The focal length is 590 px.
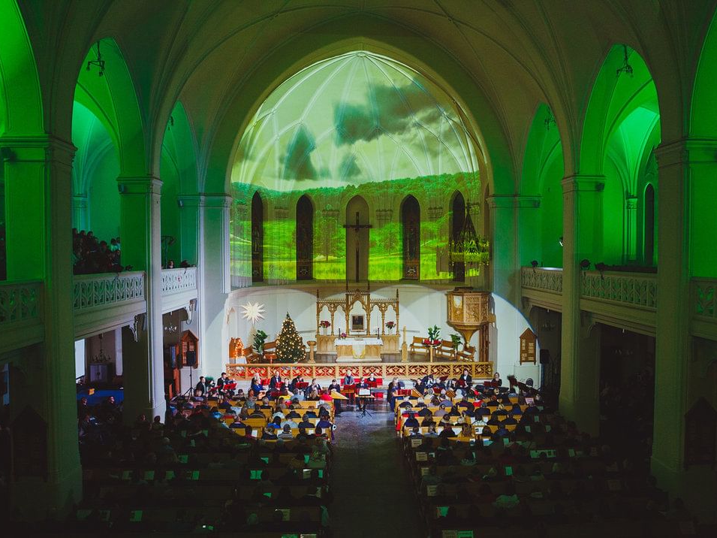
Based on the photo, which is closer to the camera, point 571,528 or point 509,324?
point 571,528

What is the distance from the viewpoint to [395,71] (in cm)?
2547

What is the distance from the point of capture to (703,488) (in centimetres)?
1177

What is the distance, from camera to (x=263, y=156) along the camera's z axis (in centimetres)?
2772

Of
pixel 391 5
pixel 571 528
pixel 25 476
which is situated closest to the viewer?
pixel 571 528

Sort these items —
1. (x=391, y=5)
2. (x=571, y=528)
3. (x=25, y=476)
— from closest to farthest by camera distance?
(x=571, y=528), (x=25, y=476), (x=391, y=5)

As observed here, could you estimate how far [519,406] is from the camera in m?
18.1

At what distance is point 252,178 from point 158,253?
36.4 ft

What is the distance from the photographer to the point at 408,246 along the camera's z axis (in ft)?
99.9

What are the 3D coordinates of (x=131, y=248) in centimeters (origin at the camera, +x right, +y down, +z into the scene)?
(-627, -57, 1646)

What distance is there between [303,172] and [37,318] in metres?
19.5

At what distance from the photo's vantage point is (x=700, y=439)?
11.7 metres

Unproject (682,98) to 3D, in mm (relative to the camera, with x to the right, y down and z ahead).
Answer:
(6425, -3383, 11594)

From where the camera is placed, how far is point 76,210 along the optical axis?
24.6 meters

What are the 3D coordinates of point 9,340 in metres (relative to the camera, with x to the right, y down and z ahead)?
(-5.82, 1.20, 9.99)

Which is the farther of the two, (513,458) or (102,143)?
(102,143)

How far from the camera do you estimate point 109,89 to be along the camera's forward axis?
15.5 metres

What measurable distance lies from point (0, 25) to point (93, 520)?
8.38 m

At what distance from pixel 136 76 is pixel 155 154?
7.17 feet

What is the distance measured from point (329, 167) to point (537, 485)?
69.4 feet

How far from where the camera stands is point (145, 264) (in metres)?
16.6

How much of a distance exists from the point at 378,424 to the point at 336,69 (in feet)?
49.9

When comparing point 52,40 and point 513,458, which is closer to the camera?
point 52,40
